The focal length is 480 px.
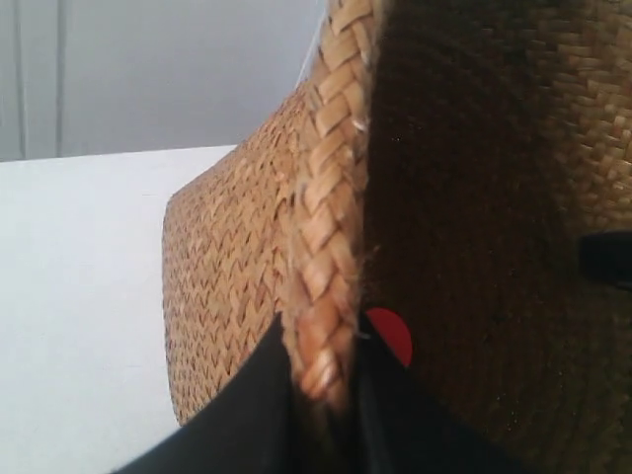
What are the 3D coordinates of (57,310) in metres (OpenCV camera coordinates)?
(-0.231, 0.086, 0.442)

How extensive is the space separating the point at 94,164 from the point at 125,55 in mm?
461

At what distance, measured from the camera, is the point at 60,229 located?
1.662 feet

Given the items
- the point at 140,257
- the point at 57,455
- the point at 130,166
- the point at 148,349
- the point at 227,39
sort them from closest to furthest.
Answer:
1. the point at 57,455
2. the point at 148,349
3. the point at 140,257
4. the point at 130,166
5. the point at 227,39

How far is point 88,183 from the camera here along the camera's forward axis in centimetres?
56.6

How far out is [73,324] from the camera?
1.436 feet

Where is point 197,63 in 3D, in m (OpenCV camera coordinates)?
(-0.252, -0.326, 1.052)

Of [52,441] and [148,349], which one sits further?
[148,349]

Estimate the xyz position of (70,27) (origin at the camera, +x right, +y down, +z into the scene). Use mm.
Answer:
(-433, -334, 872)

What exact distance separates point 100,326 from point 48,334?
41 mm

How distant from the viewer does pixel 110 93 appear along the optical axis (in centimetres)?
100.6

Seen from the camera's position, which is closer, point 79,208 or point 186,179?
point 79,208

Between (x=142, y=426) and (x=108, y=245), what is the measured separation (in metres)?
0.197

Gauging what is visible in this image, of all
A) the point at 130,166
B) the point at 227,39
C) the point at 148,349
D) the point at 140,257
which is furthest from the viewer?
the point at 227,39

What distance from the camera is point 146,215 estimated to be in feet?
1.834

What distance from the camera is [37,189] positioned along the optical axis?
534mm

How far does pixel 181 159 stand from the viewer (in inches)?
25.64

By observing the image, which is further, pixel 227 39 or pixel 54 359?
pixel 227 39

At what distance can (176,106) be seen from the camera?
3.639ft

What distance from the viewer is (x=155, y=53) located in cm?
98.8

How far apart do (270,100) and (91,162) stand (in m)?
0.699

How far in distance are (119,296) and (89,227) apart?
0.314 ft

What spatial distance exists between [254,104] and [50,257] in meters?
0.812
